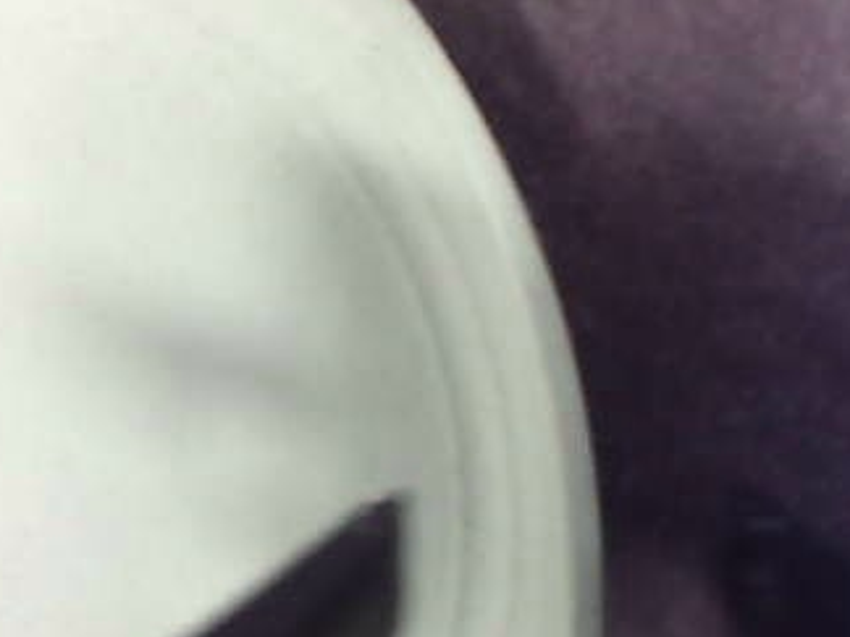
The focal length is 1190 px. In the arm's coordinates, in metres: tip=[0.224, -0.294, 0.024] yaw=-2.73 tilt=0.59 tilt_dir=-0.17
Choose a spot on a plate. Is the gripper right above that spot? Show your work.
Plate: pixel (53, 234)
Going straight down, the gripper lands at: (566, 528)
Gap right in the image: about -0.084 m
Gap up in the image: about 0.033 m
Image right, in the arm's axes = (cos(yaw), sin(yaw)) = (cos(-2.73), sin(-2.73)) = (-0.916, -0.400)
Image up, in the arm's axes = (-sin(yaw), cos(yaw)) = (0.400, -0.916)
Move = gap right * image right + gap up * image up = -0.084 * (-0.916, -0.400) + 0.033 * (0.400, -0.916) = (0.090, 0.003) m
Target = tip + move = (0.224, -0.294) + (0.090, 0.003) = (0.314, -0.291) m
Length of the move = sqrt(0.090^2 + 0.003^2) = 0.090 m
Lined up (within 0.02 m)? 0.090 >= 0.02, so no
